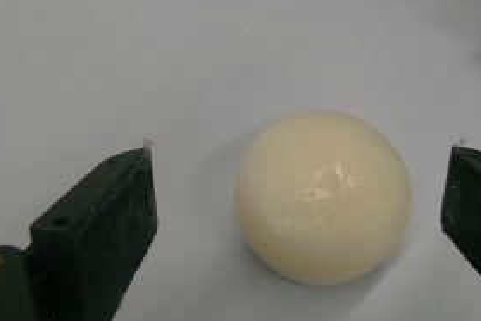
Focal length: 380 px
**Question:** Let's figure out how wide the cream-coloured ball located at x=323, y=185 is. Answer in cm.
**Answer:** about 6.4 centimeters

